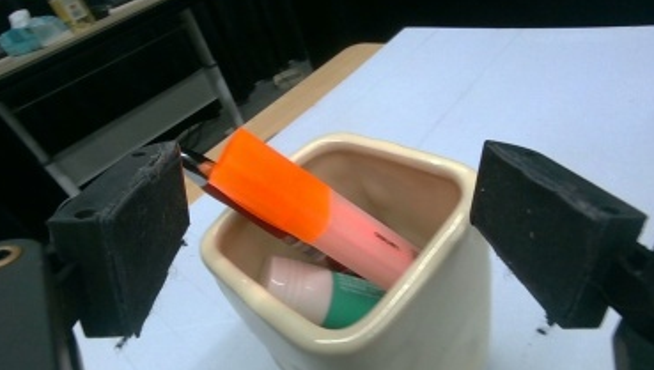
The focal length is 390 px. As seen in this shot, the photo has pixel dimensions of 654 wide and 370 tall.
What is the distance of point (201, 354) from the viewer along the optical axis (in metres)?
0.224

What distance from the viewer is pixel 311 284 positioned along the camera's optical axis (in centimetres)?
14.7

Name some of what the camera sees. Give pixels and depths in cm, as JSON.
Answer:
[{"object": "orange-capped marker", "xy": [288, 202], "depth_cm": 12.5}, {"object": "cup", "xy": [396, 330], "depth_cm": 9.7}, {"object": "pink-and-green tube", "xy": [323, 291], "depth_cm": 14.7}]

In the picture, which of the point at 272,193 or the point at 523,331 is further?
the point at 523,331

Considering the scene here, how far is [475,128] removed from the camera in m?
0.325

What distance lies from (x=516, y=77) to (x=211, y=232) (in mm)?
340

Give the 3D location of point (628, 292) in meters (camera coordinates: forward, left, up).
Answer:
(0.068, -0.052, -0.019)

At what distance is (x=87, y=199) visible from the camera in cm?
7.3

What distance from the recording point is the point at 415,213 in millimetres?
162

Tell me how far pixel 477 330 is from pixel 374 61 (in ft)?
1.303

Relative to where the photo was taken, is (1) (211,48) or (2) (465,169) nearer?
(2) (465,169)

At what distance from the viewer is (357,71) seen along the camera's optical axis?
0.471 metres

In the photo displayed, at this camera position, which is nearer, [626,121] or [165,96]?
[626,121]

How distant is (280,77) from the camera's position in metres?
2.333

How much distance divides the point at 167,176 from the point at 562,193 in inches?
3.40

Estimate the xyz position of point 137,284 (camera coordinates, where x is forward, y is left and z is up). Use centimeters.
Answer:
(7.6, 3.9, -2.0)

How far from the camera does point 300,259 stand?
16.1 cm

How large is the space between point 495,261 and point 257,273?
0.468 feet
